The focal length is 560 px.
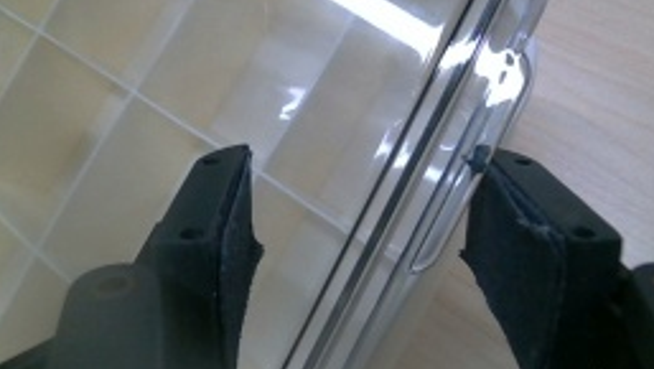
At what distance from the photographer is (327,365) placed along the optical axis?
11.7 cm

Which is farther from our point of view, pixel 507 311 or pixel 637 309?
pixel 507 311

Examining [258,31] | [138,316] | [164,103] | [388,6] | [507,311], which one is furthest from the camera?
[258,31]

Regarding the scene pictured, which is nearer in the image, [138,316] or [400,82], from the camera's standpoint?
[138,316]

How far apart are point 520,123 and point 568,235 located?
0.128 metres

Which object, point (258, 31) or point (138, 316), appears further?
point (258, 31)

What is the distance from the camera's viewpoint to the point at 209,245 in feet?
0.234

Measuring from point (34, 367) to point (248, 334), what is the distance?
146 mm

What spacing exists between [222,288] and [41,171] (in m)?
0.195

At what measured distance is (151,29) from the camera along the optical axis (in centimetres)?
24.0

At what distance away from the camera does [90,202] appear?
0.641 ft

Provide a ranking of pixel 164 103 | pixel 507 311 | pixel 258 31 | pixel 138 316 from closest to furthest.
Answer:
1. pixel 138 316
2. pixel 507 311
3. pixel 164 103
4. pixel 258 31

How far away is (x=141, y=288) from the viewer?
0.220 feet

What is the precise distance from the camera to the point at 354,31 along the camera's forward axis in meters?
0.171

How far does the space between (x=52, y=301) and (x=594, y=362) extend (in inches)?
7.18

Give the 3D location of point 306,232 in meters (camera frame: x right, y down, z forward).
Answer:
(-0.008, 0.017, 0.203)

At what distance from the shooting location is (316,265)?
0.656 ft

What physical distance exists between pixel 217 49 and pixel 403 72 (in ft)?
0.232

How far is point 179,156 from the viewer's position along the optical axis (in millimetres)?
221

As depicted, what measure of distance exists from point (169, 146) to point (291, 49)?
62 millimetres

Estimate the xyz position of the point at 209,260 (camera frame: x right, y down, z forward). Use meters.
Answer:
(-0.015, 0.010, 0.072)

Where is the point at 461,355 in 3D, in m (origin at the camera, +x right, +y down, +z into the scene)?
(0.043, 0.055, 0.182)

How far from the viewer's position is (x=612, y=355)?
0.072m
